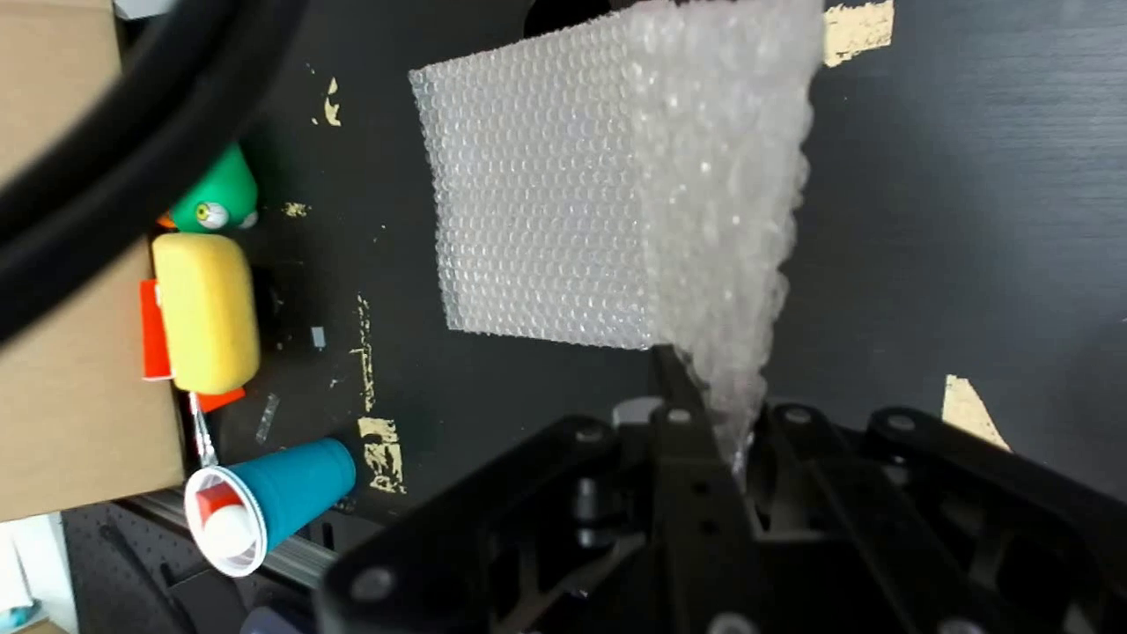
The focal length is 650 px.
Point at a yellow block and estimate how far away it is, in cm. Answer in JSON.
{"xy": [201, 265], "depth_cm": 58.5}
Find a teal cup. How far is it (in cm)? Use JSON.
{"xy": [299, 478], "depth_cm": 59.6}
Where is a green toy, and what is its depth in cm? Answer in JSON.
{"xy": [213, 208], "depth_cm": 59.0}
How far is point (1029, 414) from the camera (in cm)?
36.7
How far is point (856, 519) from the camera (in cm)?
9.0
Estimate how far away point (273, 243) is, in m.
0.626
